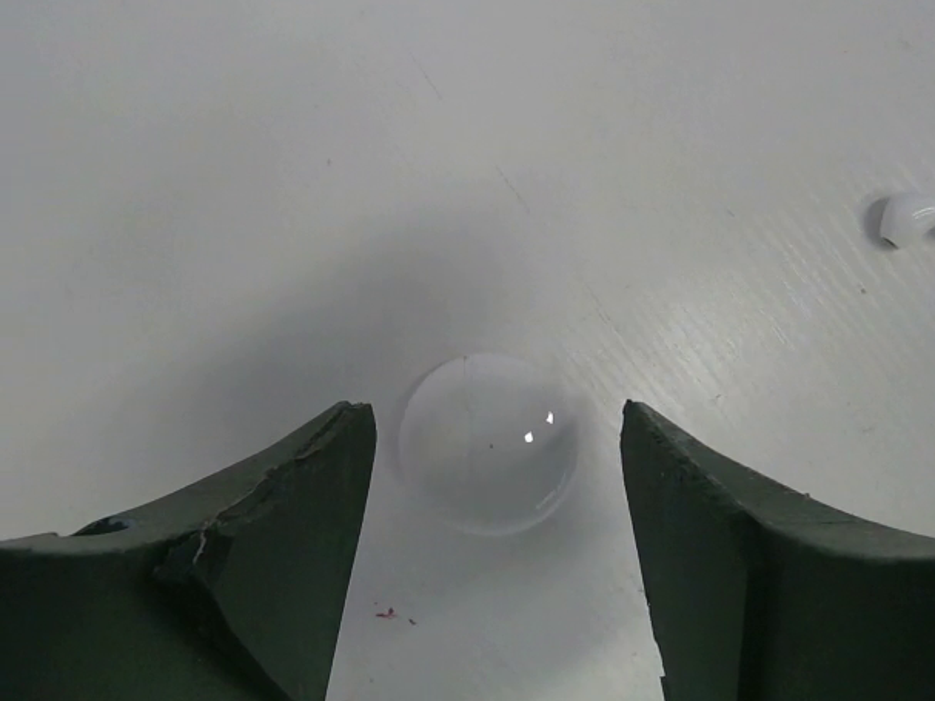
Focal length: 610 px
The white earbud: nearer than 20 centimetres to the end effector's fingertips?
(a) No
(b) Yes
(b) Yes
